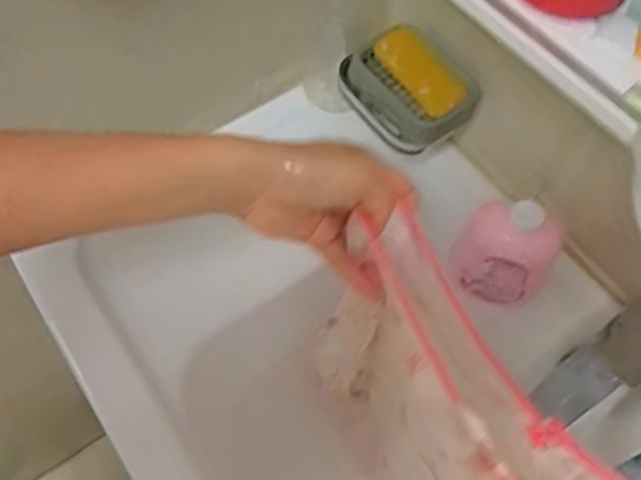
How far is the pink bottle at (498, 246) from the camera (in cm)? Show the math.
Edge pixels: (449, 251), (560, 251)
Real size ≈ 10.8 cm
Size in the image = 560 − 449 = 111 px
Focal length ≈ 710 px
Distance = focal length × real size ÷ size in the image = 710 × 10.8 ÷ 111 = 69.1 cm
